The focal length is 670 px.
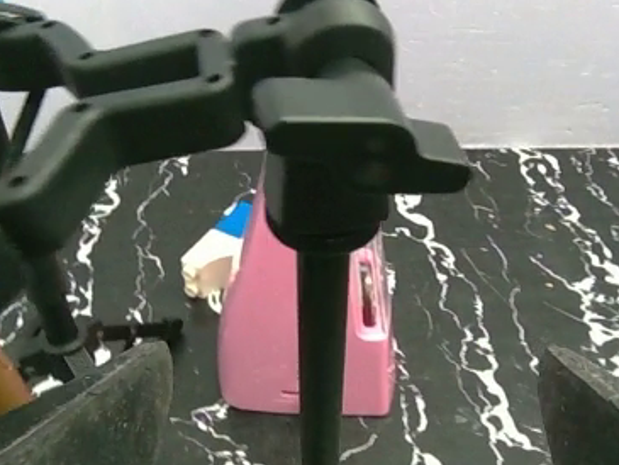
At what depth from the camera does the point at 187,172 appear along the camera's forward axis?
0.603 metres

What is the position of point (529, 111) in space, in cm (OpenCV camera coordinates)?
(21.0, -11.5, 62.6)

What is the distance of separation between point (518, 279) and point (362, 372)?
18.3 centimetres

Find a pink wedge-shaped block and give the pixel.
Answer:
(292, 335)

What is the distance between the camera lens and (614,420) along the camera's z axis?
10.3cm

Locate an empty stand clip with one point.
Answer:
(333,123)

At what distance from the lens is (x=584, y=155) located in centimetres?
63.9

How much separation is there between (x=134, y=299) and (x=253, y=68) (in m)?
0.410

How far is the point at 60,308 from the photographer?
31.2 centimetres

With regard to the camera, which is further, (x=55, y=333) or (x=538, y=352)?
(x=538, y=352)

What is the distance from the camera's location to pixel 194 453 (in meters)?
0.388

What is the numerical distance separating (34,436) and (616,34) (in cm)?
61.6

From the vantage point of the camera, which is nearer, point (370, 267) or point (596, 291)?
point (370, 267)

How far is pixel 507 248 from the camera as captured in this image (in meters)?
0.531

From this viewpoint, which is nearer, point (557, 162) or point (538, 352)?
point (538, 352)

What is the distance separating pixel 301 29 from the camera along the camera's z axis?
0.094 metres

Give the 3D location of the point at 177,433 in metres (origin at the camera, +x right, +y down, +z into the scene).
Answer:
(-0.079, 0.121, 0.398)

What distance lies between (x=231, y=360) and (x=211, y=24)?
0.299 metres

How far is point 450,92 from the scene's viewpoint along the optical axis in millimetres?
610
